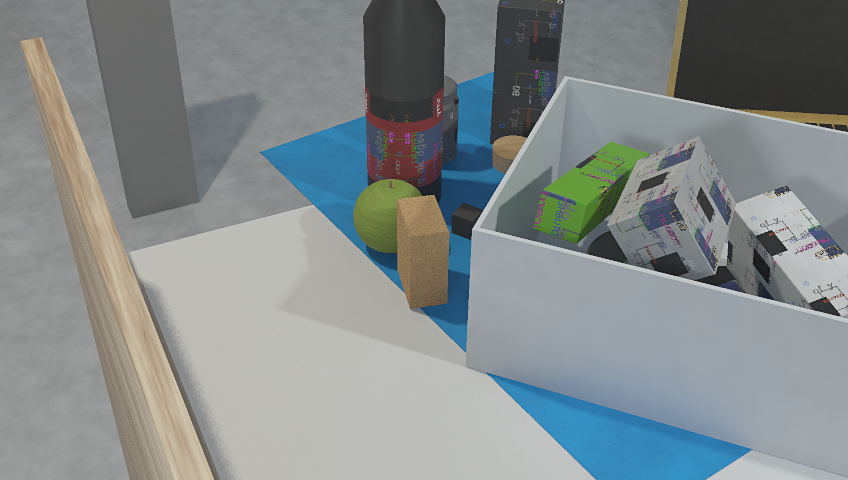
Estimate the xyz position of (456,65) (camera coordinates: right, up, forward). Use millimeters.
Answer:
(101, 541, 3267)

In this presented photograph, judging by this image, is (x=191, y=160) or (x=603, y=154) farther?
(x=191, y=160)

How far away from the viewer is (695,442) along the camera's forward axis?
3.169ft

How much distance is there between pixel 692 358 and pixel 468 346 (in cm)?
21.6

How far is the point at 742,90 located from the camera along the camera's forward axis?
1381mm

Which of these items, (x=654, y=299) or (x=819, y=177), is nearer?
(x=654, y=299)

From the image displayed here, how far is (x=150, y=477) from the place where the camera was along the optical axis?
851mm

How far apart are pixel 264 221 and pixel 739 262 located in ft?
1.742

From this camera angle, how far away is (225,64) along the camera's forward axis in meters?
3.257

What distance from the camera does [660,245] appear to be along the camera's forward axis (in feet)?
2.998

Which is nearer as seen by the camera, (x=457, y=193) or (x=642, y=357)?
(x=642, y=357)

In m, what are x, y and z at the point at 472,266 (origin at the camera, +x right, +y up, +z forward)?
(0.044, -0.024, 0.961)

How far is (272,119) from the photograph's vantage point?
3006 millimetres

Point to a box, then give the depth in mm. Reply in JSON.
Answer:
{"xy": [586, 193], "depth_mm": 963}

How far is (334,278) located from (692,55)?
56.9 cm

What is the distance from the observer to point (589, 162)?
1.043 meters

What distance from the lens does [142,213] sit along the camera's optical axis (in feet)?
8.628

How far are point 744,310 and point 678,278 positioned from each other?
59mm
